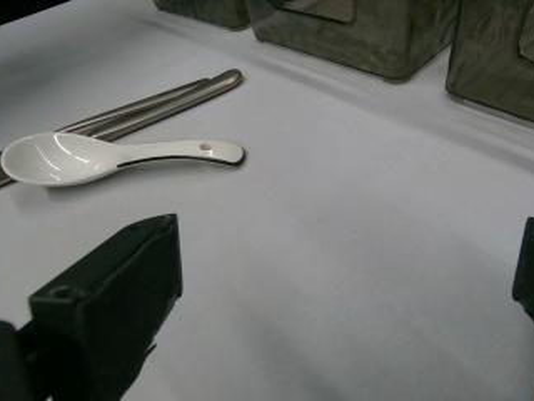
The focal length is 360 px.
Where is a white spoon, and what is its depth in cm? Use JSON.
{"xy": [54, 159], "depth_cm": 20.6}
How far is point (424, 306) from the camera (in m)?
0.131
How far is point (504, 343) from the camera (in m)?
0.119
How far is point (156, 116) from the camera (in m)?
0.237
